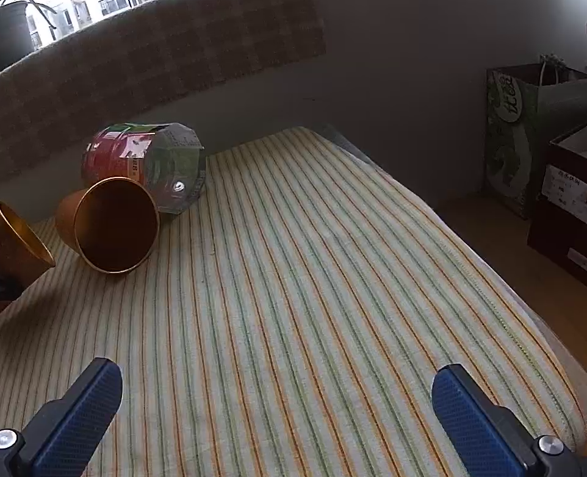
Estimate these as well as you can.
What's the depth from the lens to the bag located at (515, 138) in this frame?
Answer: 21.2 in.
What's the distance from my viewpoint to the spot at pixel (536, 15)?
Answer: 19.9 in.
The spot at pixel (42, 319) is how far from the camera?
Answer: 9.6 in.
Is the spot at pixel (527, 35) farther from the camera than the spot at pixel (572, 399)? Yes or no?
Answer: Yes.
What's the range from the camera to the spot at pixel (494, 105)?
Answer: 21.9 in.
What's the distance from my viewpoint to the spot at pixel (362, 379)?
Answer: 6.6 in.
